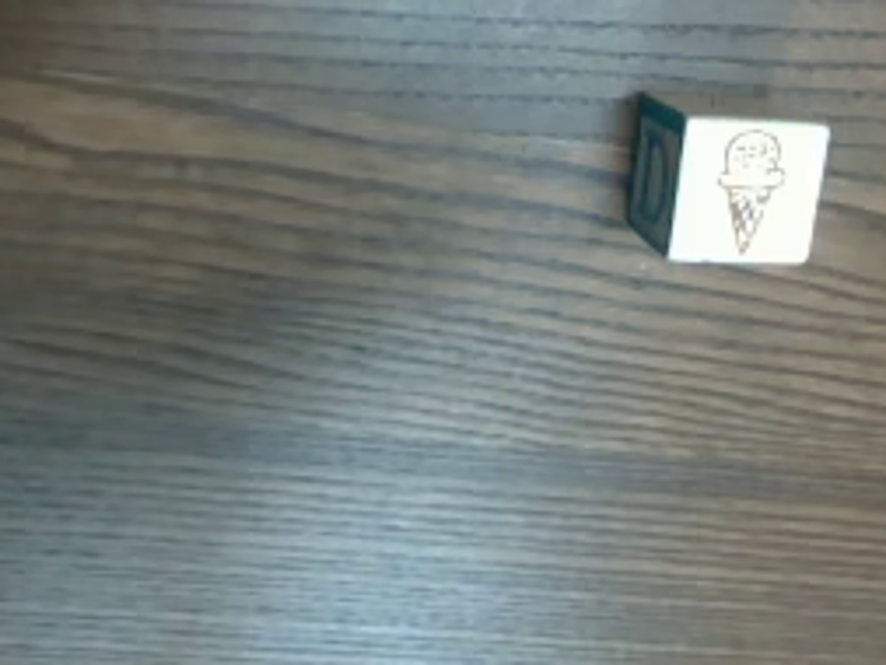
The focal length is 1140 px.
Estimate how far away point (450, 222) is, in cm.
24.8
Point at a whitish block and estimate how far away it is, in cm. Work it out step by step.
Position in the image: (726, 180)
Edges: (631, 173), (816, 193)
Span in pixels = √((816 - 631)² + (193 - 173)²) = 186 px
Real span ≈ 3.8 cm
Depth = focal length · real span / span in pixels = 1140 · 3.8 / 186 = 23.3 cm
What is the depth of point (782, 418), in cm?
27.8
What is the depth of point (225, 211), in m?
0.238
